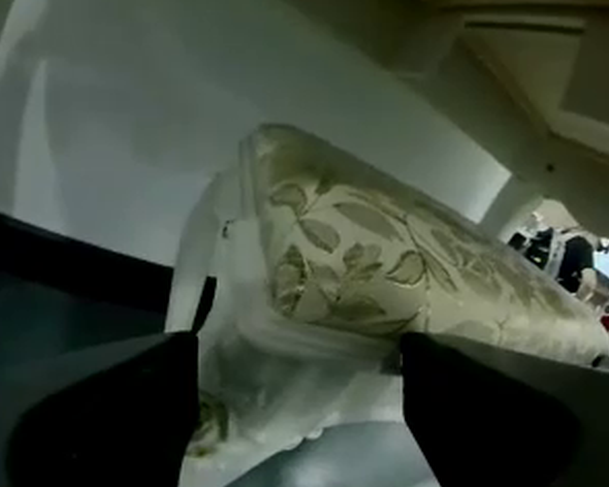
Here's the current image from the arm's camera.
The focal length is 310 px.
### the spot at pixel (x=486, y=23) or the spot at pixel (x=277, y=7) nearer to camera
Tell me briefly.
Going with the spot at pixel (x=486, y=23).

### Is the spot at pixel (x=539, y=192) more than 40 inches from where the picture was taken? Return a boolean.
false

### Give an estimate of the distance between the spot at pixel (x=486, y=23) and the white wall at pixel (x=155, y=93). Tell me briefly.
15.6 inches or so.

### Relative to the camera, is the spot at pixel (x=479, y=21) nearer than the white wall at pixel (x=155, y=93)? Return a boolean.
true

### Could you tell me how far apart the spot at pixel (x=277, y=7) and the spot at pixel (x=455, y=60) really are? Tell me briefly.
Best guess: 9.5 inches.

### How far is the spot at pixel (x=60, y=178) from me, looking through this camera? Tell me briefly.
The spot at pixel (x=60, y=178) sits about 14.6 inches away.

